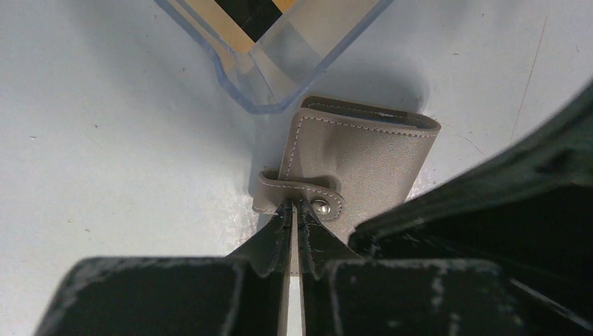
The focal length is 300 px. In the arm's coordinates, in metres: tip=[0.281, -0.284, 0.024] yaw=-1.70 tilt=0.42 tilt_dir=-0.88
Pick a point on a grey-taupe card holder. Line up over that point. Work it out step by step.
Grey-taupe card holder: at (359, 145)
Going straight down, the gripper lands at: (286, 187)
Gap right in the picture ≈ 0.031 m
Gap up in the picture ≈ 0.030 m
Picture right, in the arm's axes = (cos(yaw), sin(yaw)) = (cos(-1.70), sin(-1.70)) = (-0.129, -0.992)
Picture up, in the arm's axes = (-sin(yaw), cos(yaw)) = (0.992, -0.129)
Move = gap right × picture right + gap up × picture up = 0.031 × (-0.129, -0.992) + 0.030 × (0.992, -0.129) = (0.026, -0.035) m
Goal = tip + move = (0.281, -0.284) + (0.026, -0.035) = (0.307, -0.319) m
Length of the move = √(0.026² + (-0.035)²) = 0.044 m
Lined up before moving (within 0.02 m)? 0.044 ≥ 0.02, so no
